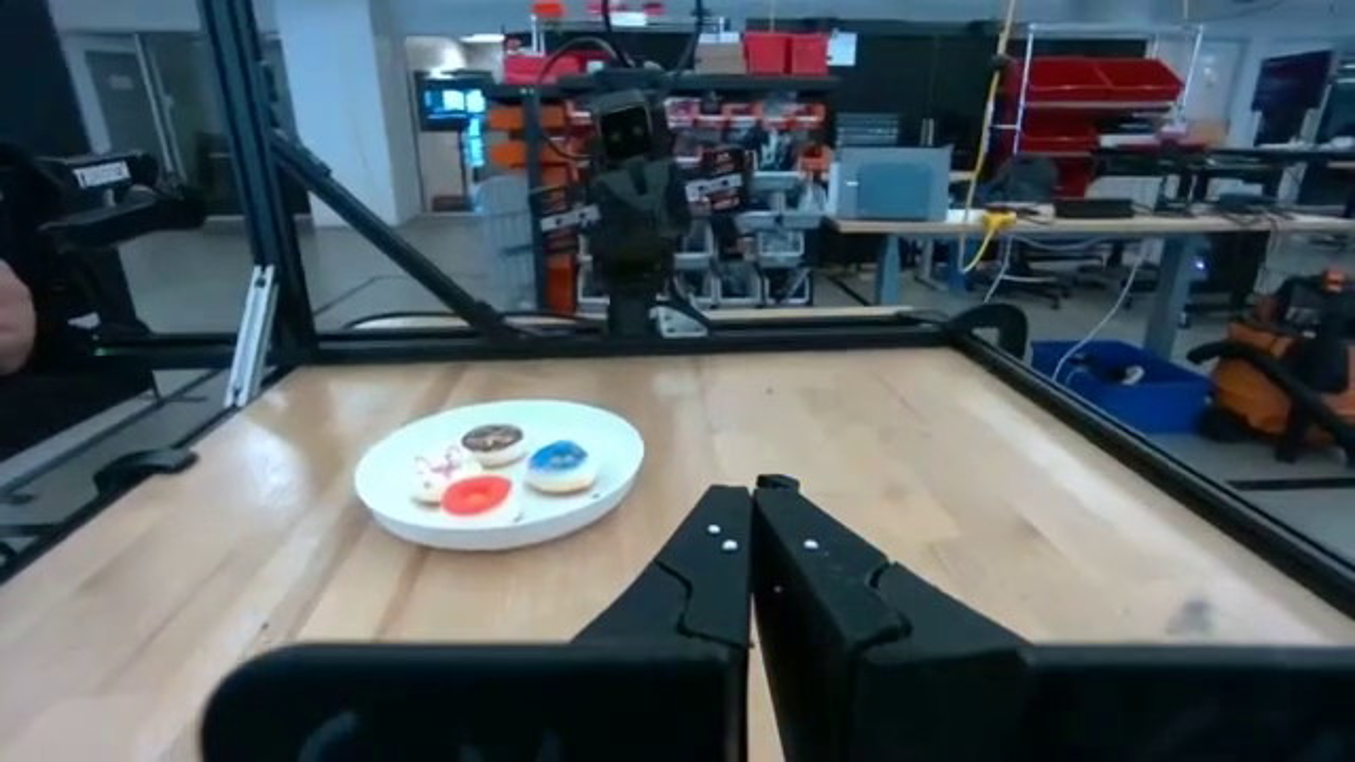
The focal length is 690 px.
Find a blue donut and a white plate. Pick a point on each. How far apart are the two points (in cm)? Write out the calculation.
Blue donut: at (562, 456), depth ≈ 47.3 cm
White plate: at (553, 517), depth ≈ 40.2 cm
Difference across the image ≈ 2.9 cm
Depth difference = 47.3 − 40.2 = 7.1 cm
Distance = √(difference across the image² + depth difference²) = √(2.9² + 7.1²) = 7.7 cm
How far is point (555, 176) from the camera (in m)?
2.59
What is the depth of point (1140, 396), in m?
2.19
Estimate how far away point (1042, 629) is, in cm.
33.3
